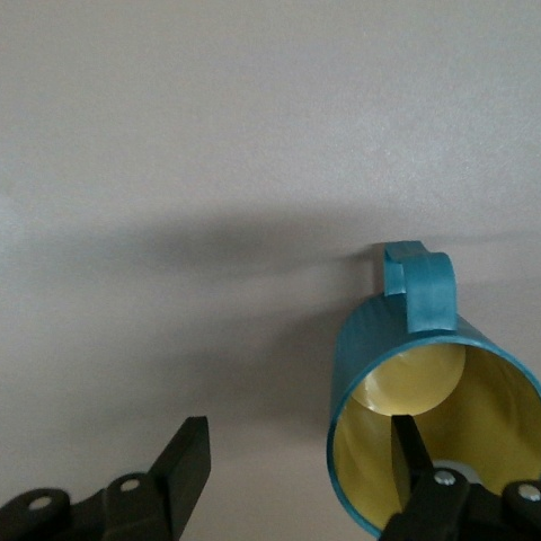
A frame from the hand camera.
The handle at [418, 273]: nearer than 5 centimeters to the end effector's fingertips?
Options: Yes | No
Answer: No
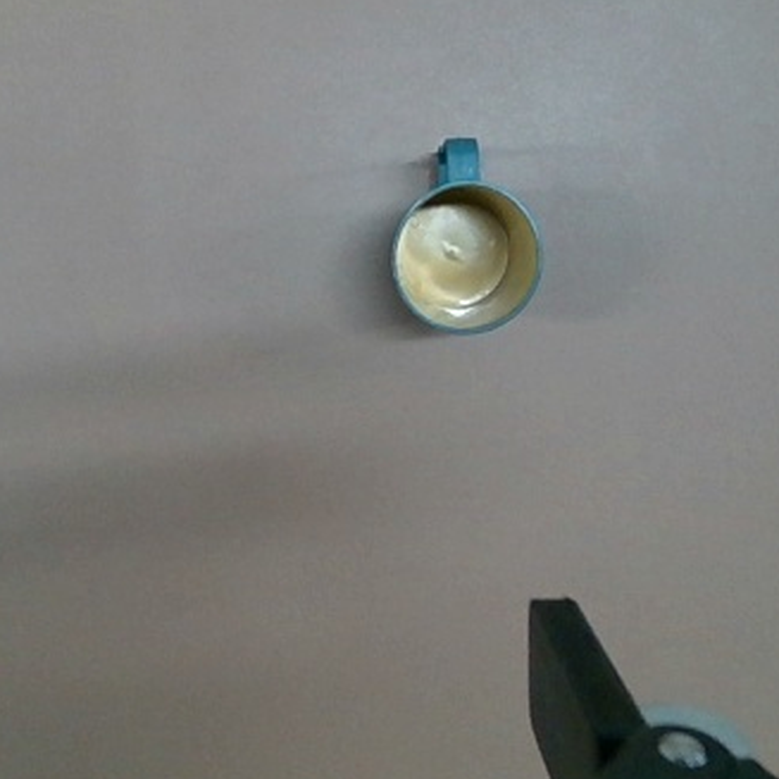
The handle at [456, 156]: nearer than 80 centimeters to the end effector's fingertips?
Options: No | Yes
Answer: Yes
